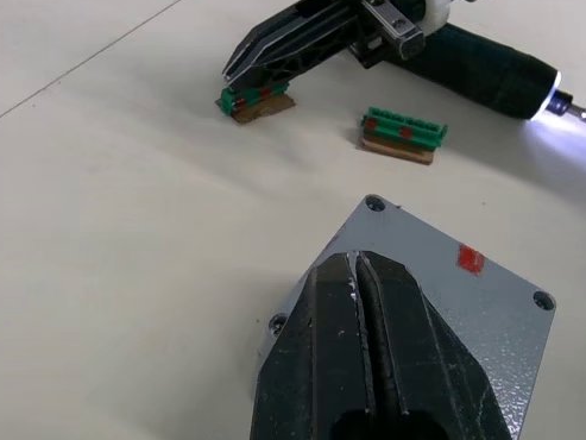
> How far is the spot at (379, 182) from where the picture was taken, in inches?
10
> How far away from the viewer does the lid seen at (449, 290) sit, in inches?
6
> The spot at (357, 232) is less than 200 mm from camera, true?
Yep
